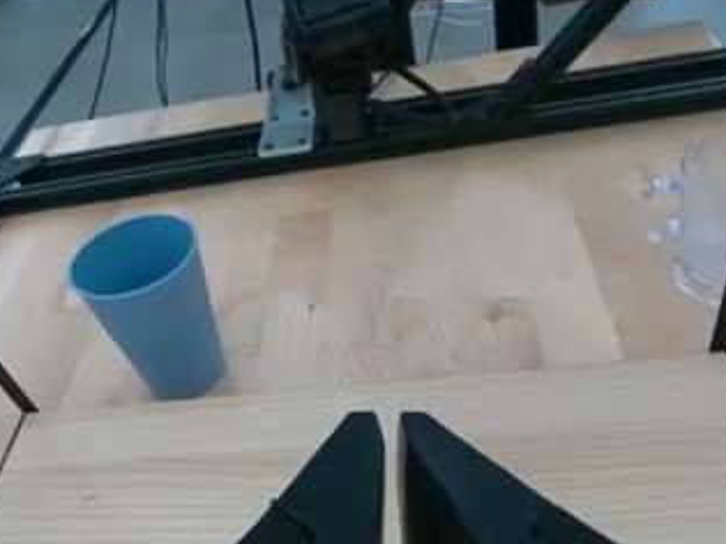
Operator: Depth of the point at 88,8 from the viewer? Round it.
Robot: 411 centimeters.
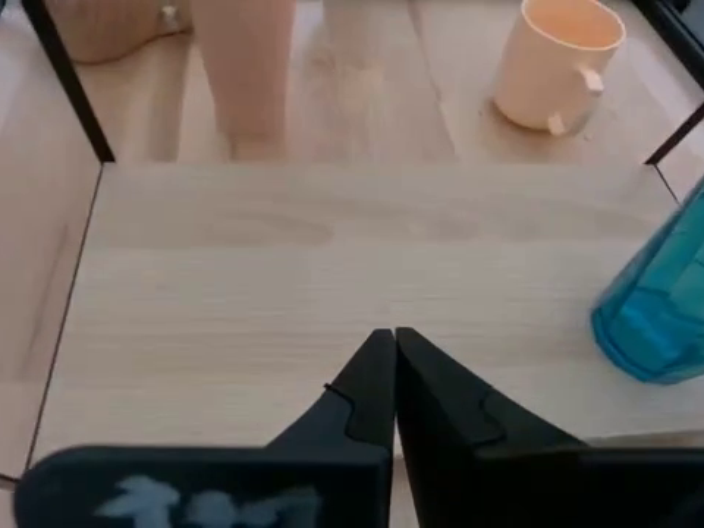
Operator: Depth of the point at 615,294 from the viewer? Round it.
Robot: 26 centimeters.
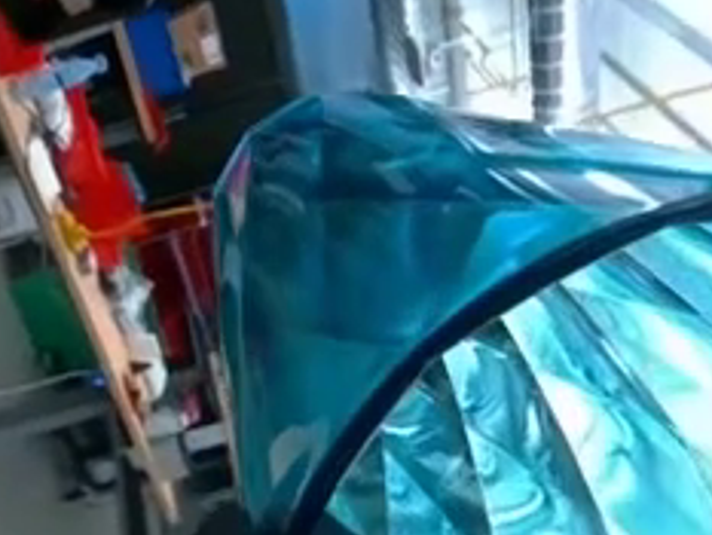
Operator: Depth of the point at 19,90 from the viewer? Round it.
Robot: 226 centimeters.
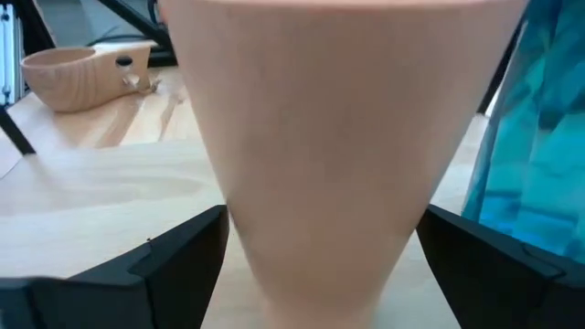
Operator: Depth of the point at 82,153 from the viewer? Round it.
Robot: 24 centimeters.
